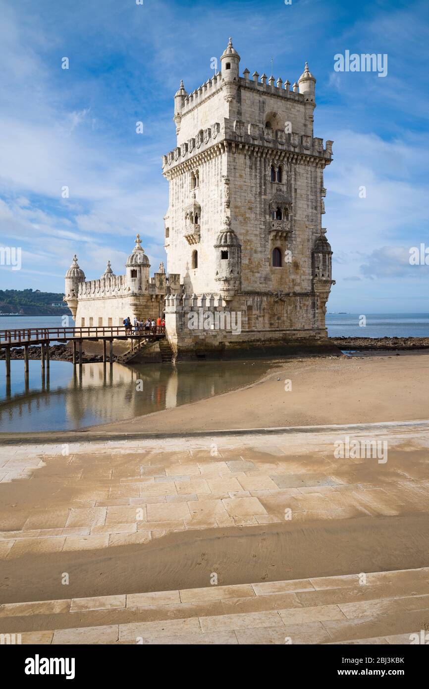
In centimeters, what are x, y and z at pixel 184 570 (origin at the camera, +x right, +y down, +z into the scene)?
(-33, 251, 533)

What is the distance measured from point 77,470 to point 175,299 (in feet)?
75.2

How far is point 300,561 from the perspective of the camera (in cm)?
548

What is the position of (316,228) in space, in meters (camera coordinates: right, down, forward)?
(7.39, -8.36, 34.56)

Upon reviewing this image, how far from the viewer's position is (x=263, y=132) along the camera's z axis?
31516 mm

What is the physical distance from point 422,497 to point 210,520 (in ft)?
10.7

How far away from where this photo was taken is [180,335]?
101 ft

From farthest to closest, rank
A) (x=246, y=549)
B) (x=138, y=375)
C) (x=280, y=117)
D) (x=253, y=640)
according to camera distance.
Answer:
(x=280, y=117) > (x=138, y=375) > (x=246, y=549) > (x=253, y=640)

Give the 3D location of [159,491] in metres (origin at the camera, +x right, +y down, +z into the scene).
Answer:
(-0.85, 2.26, 7.34)

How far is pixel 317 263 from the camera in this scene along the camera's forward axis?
34.3 meters

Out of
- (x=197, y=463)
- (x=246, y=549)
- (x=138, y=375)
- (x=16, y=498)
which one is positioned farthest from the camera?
(x=138, y=375)

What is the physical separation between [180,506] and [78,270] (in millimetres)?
41459

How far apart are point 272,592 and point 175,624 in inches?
43.0

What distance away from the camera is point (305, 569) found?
5.32m

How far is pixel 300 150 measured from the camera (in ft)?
109

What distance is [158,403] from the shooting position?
2011 centimetres

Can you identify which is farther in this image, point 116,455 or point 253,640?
point 116,455

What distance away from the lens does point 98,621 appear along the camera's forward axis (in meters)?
4.35

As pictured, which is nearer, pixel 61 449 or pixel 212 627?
pixel 212 627

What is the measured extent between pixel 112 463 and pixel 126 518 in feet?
7.51

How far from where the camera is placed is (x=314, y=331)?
35031 mm
